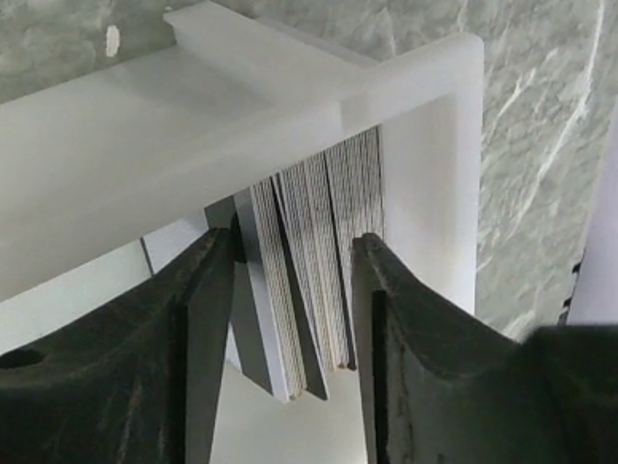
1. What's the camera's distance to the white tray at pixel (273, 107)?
0.111 metres
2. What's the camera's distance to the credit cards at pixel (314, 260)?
0.163 metres
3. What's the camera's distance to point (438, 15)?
0.223 metres
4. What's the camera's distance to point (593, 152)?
0.332 metres
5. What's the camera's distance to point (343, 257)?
0.169 metres
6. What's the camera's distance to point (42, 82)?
0.157 metres
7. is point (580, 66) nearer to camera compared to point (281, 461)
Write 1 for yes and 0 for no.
0
